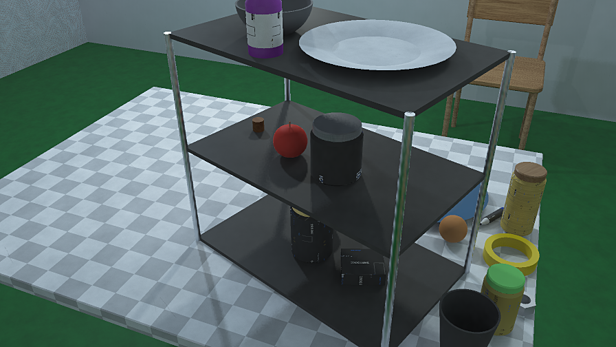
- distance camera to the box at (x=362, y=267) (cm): 96.9
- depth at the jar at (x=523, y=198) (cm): 104.4
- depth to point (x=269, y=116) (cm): 108.5
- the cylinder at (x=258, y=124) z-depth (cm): 101.4
